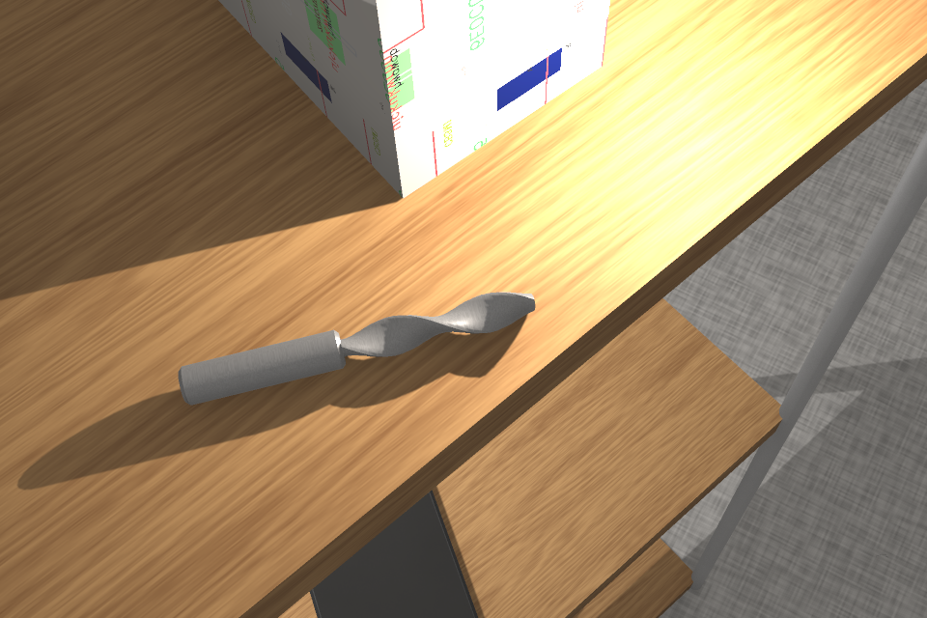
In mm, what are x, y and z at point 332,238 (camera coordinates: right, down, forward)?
(-32, -17, 281)

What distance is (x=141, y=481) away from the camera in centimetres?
25.3

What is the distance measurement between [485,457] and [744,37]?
12.68 inches

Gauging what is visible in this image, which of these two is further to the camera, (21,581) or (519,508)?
(519,508)

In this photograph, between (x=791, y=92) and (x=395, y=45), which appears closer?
(x=395, y=45)

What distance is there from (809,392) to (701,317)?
1.437 ft

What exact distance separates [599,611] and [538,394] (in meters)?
0.625

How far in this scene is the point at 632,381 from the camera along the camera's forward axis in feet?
1.980

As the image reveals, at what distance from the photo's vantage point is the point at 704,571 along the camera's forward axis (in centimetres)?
83.5

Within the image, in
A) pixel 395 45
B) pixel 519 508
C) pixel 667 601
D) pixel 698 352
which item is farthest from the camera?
pixel 667 601

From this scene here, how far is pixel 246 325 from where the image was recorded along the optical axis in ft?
0.886

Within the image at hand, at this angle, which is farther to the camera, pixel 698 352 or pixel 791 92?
pixel 698 352

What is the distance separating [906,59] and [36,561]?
0.805 feet

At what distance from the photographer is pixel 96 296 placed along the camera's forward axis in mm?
275

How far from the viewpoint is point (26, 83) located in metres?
0.307

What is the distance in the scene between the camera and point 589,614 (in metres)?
0.858

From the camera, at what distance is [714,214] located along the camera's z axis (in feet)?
0.921

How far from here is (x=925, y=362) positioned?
0.966 metres

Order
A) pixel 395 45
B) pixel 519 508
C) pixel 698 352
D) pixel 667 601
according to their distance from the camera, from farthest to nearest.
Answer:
pixel 667 601 > pixel 698 352 > pixel 519 508 > pixel 395 45

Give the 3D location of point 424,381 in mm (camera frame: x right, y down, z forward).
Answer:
(-9, 17, 262)

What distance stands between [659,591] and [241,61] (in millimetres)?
655

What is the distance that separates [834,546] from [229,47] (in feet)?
2.386

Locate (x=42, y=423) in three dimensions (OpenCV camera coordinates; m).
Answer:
(-0.095, 0.026, 0.260)
